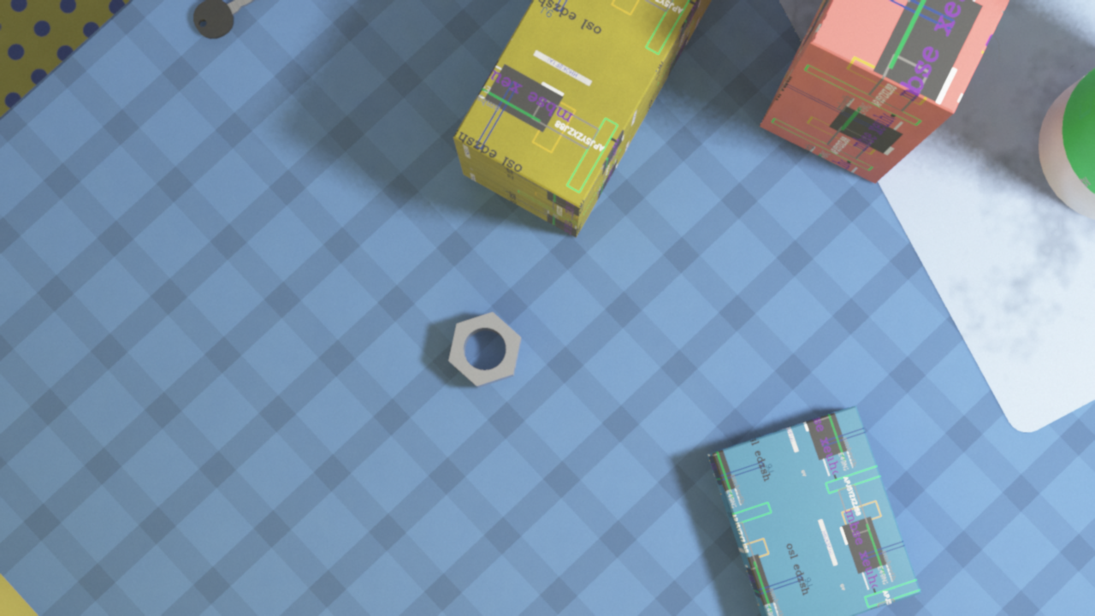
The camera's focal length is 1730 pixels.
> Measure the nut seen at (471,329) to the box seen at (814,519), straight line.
7.4 in
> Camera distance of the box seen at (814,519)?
32.4 in
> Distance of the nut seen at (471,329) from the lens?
33.2 in
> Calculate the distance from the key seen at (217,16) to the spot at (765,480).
14.1 in
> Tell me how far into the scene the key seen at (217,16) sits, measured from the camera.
34.3 in
